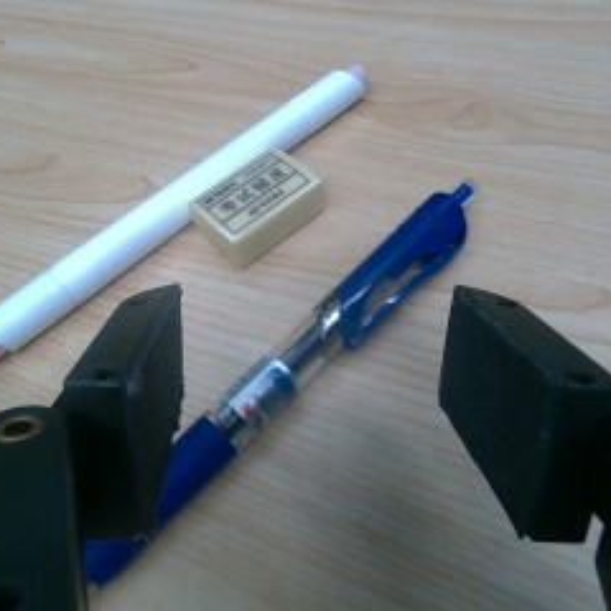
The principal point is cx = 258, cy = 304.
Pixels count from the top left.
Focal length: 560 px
**Tell me the coordinates of the small eraser in the camera's frame of reference, where the axes are x right, y down, z forward, in centimetres.**
(0.0, -2.6, 15.1)

